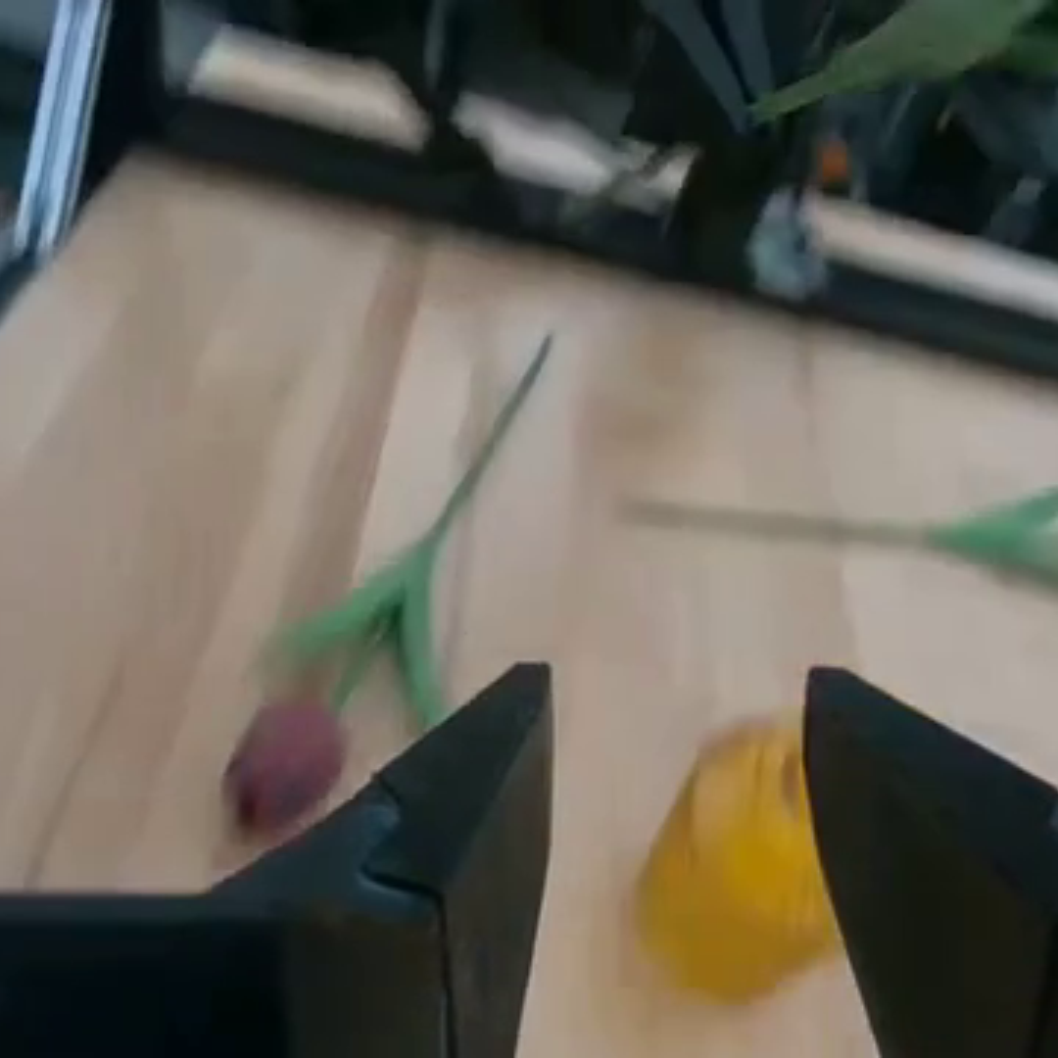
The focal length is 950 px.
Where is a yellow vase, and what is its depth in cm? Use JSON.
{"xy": [736, 897], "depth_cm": 26.9}
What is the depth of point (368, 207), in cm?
58.8
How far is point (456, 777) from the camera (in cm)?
7.4
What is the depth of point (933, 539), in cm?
52.0
